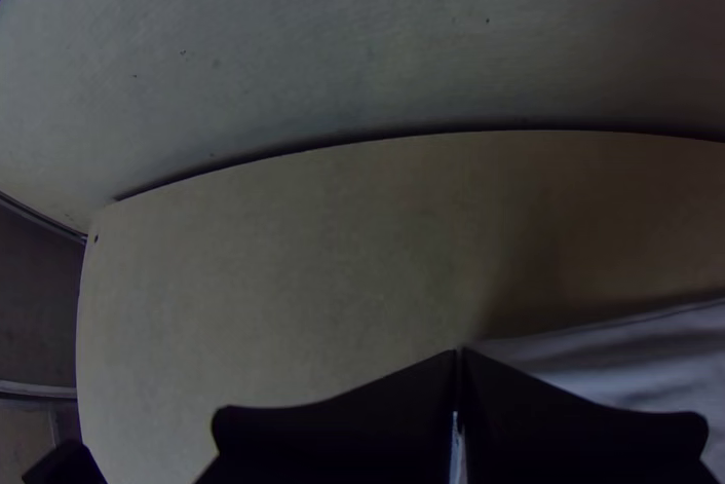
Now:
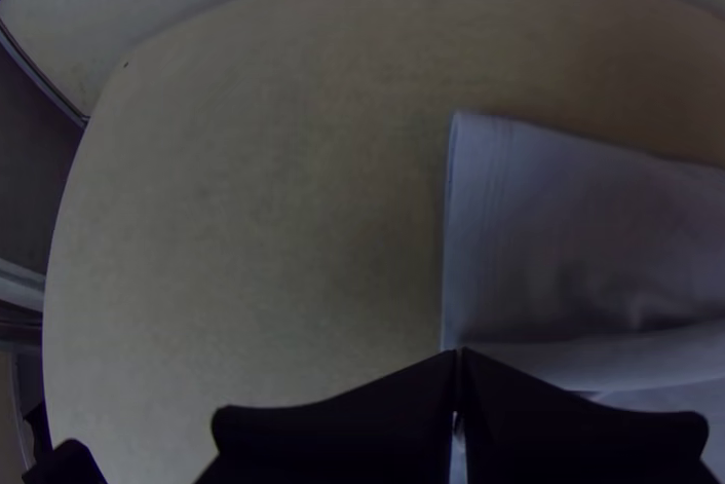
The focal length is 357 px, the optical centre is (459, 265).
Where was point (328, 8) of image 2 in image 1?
[290, 254]
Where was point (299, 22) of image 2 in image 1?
[257, 277]
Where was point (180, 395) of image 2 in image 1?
out of view
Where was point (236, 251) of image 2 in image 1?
out of view
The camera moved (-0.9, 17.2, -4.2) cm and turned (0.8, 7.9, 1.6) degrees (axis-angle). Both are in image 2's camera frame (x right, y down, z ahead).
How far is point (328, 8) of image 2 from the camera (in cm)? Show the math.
Same point in image 1: (290, 254)
Lens distortion: too large to triangulate
Estimated depth ≈ 18.0 cm
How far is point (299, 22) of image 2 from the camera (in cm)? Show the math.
Same point in image 1: (257, 277)
Lens distortion: too large to triangulate
Estimated depth ≈ 17.6 cm
